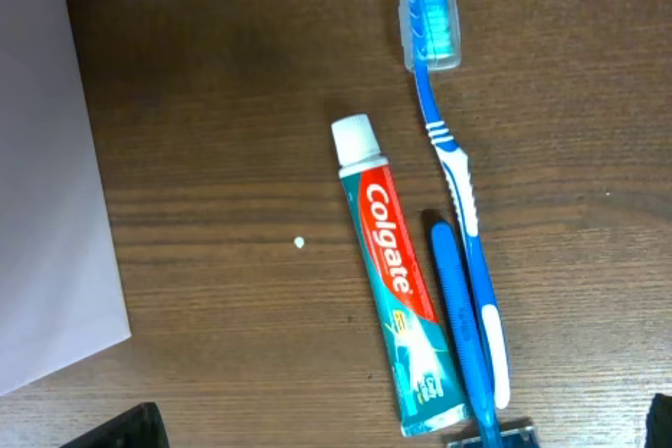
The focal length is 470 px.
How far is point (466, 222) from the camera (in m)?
0.20
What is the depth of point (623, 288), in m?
0.21
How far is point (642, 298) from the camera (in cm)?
20.9
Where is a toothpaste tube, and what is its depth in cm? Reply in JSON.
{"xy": [429, 391], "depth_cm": 20.9}
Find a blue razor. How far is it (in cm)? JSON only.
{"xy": [500, 445], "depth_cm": 21.5}
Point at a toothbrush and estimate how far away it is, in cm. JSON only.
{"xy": [432, 26], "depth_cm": 19.0}
